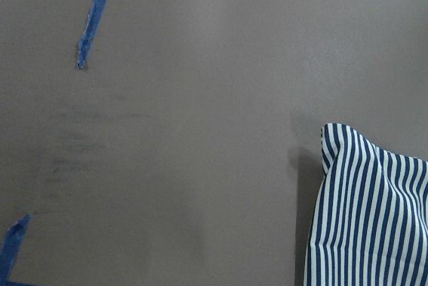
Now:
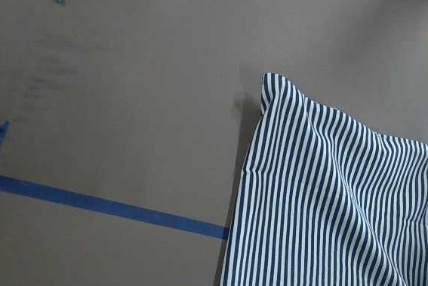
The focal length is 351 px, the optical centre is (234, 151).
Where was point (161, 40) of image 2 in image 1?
[197, 97]
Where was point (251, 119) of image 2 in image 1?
[311, 178]
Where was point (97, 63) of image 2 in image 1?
[127, 133]
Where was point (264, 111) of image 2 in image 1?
[327, 169]
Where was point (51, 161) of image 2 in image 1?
[78, 259]
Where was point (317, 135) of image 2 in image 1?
[397, 193]
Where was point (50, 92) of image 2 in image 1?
[75, 174]
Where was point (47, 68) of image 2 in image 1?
[70, 146]
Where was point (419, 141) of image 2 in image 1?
out of view
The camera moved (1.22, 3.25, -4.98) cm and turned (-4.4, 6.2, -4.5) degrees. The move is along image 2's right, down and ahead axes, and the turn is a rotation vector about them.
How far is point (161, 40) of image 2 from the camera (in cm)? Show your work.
Match in image 1: (197, 97)
Lens distortion: small
Without the rotation = (197, 97) rotated by (4.4, -6.2, 4.5) degrees = (163, 63)
Shift in y = 63 - 40 = 23 px
Pixels from centre = 63 - 151 = -88 px
Depth = (focal length * move down - pixels from centre * move ahead) / shift = (351 * 3.25 - (-88) * (-4.98)) / 23 = (1140.75 - 438.24) / 23 = 702.51 / 23 = 30.5 cm
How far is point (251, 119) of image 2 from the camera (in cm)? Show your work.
Match in image 1: (311, 178)
Lens distortion: small
Without the rotation = (311, 178) rotated by (4.4, -6.2, 4.5) degrees = (271, 155)
Shift in y = 155 - 119 = 36 px
Pixels from centre = 155 - 151 = 4 px
Depth = (focal length * move down - pixels from centre * move ahead) / shift = (351 * 3.25 - 4 * (-4.98)) / 36 = (1140.75 - (-19.92)) / 36 = 1160.67 / 36 = 32.2 cm
